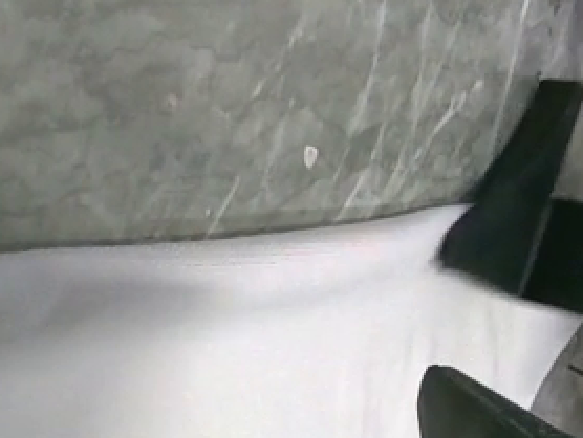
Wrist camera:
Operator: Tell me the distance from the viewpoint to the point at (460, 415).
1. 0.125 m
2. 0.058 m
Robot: 1
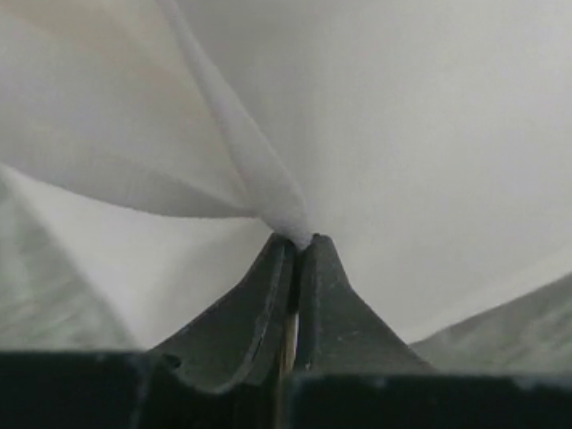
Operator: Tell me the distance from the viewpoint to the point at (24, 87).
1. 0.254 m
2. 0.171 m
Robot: 2
